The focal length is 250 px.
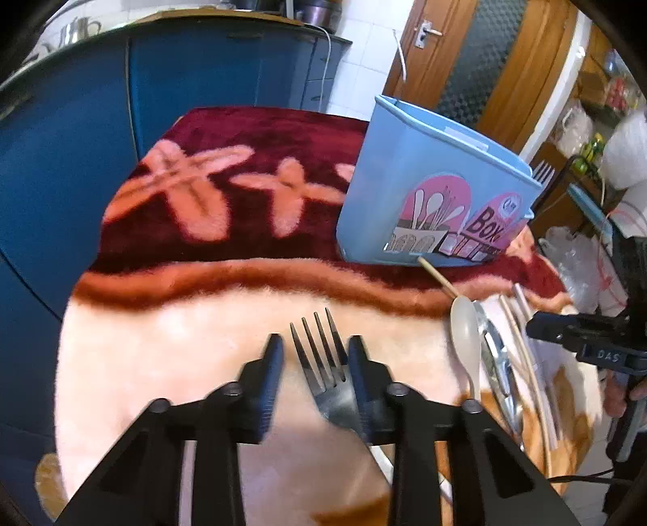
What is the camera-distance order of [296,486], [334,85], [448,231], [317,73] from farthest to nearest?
1. [334,85]
2. [317,73]
3. [448,231]
4. [296,486]

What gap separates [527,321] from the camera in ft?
0.60

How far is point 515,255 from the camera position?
0.815 feet

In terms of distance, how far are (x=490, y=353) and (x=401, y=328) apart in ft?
0.26

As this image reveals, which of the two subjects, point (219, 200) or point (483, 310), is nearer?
point (483, 310)

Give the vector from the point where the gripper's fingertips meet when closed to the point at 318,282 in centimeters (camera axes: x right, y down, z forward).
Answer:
(0.1, -3.1, 2.7)

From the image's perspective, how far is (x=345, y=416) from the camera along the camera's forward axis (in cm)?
11.3

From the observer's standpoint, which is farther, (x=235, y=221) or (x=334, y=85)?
(x=334, y=85)

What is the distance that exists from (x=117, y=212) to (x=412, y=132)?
221 millimetres

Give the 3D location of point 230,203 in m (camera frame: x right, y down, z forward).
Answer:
(-0.070, -0.058, 0.185)

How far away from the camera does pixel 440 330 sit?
0.15 meters

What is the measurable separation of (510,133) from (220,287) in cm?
157.0

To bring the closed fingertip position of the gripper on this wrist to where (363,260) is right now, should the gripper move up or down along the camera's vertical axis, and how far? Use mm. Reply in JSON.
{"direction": "up", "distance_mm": 47}

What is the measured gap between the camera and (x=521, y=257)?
0.787 ft

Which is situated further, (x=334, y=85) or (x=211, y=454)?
(x=334, y=85)

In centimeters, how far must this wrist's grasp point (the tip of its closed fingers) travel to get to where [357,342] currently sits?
2.8

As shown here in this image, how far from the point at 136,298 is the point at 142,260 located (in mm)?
31

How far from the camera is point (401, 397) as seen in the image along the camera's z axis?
7.3cm

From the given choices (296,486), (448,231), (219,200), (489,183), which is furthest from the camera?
(219,200)

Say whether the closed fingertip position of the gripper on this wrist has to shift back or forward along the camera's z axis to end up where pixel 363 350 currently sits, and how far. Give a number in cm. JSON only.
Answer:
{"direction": "back", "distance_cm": 2.6}

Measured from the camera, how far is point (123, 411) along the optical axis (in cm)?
8.6

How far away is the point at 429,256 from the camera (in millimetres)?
182

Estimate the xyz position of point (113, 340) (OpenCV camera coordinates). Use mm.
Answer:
(-117, 36, 104)

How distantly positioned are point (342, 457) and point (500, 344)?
14.0cm

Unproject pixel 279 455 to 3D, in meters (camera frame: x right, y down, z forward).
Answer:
(-0.018, 0.085, 0.096)

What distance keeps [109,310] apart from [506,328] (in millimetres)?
300

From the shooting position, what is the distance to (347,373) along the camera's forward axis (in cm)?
12.6
